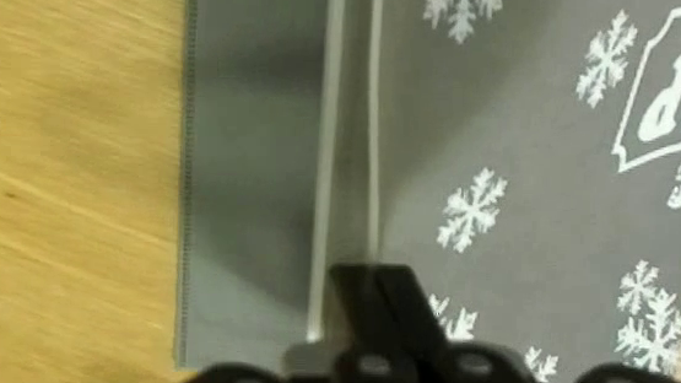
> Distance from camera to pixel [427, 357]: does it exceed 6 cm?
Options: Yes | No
Yes
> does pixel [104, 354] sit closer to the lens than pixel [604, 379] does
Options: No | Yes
No
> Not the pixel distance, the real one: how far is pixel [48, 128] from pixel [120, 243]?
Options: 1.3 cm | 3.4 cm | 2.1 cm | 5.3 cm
5.3 cm
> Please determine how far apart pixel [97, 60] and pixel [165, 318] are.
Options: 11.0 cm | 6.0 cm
11.0 cm
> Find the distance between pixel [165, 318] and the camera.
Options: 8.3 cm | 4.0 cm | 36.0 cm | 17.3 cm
36.0 cm
